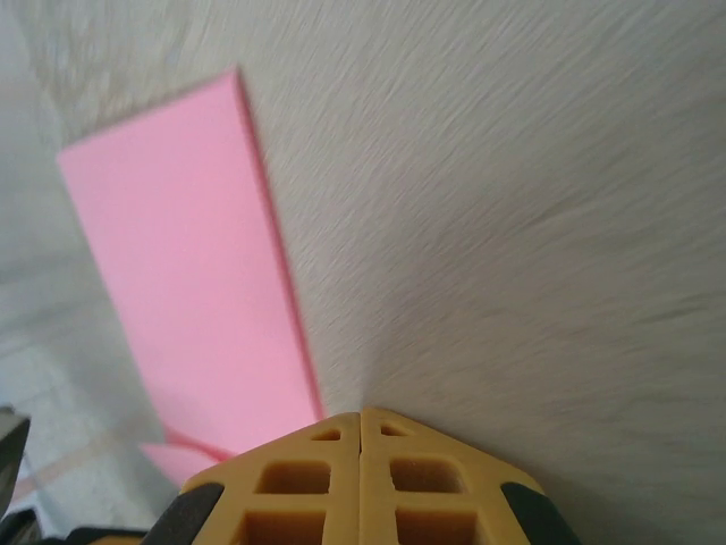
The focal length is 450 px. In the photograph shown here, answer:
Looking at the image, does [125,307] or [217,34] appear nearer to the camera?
[217,34]

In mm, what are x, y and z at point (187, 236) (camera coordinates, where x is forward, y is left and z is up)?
(119, 46, 9)

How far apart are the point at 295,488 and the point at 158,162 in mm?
89

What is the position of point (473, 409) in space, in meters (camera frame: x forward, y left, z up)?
(0.074, -0.019, -0.023)

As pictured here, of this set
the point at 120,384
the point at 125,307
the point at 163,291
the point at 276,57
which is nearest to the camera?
the point at 276,57

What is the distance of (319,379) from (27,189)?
0.617ft

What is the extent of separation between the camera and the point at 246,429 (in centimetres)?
13.2

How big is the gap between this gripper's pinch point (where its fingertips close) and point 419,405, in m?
0.018

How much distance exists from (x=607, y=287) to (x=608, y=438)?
0.072ft

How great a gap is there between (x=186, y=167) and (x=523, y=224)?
0.274ft

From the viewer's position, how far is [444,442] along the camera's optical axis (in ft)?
0.250

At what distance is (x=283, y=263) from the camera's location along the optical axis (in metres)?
0.096

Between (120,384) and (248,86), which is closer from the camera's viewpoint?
(248,86)

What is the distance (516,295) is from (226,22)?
2.85 inches

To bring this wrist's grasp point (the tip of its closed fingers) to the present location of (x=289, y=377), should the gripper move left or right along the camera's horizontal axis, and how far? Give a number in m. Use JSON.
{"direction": "left", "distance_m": 0.018}

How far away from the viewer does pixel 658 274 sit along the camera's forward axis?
0.051 meters

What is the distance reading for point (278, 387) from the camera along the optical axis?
4.45 inches

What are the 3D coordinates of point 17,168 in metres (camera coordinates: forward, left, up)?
(0.203, 0.157, 0.046)

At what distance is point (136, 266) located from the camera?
5.83 inches

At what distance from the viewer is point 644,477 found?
0.193 ft

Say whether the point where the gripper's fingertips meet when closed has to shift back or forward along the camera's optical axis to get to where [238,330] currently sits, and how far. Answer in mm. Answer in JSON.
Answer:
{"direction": "forward", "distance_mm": 23}

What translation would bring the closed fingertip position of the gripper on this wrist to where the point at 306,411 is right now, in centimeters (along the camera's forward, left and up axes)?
(1.4, 1.4, 0.0)

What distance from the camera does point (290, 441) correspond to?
7.7 cm

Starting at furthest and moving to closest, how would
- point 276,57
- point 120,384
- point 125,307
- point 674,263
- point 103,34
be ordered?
point 120,384, point 125,307, point 103,34, point 276,57, point 674,263

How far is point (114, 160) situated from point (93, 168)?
18 millimetres

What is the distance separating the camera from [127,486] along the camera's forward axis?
25.7 centimetres

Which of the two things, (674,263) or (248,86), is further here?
(248,86)
